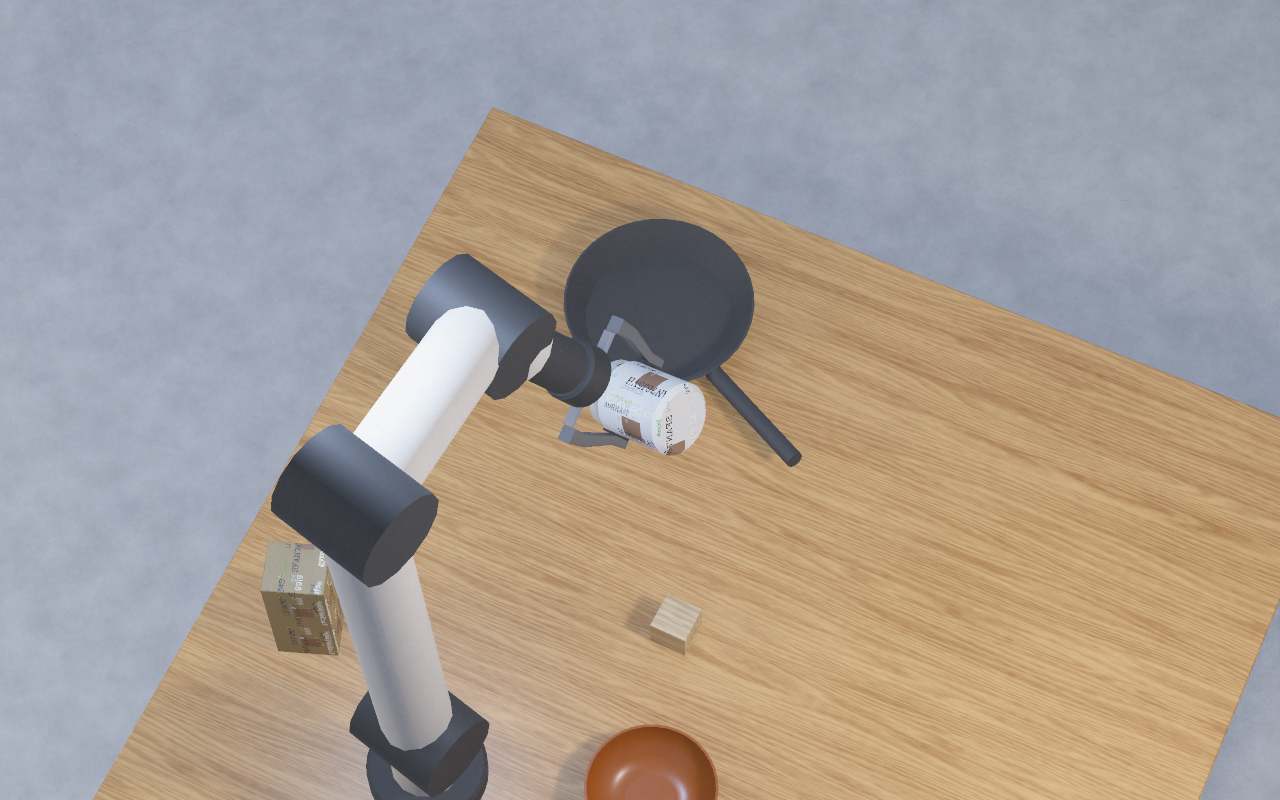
Along the camera's viewing axis, the pan at (671, 306) is 3.90 metres out.
In camera coordinates, the jar at (651, 407) has a depth of 3.39 metres.
The segment joining the cube at (676, 624) and the jar at (651, 407) has a length of 0.37 metres.
Measured from the camera, the cube at (676, 624) is 3.65 metres away.
In this image, the depth of point (361, 406) is roughly 3.84 metres.
Between point (1076, 71) and the box at (301, 599), the one closer to the camera is the box at (301, 599).
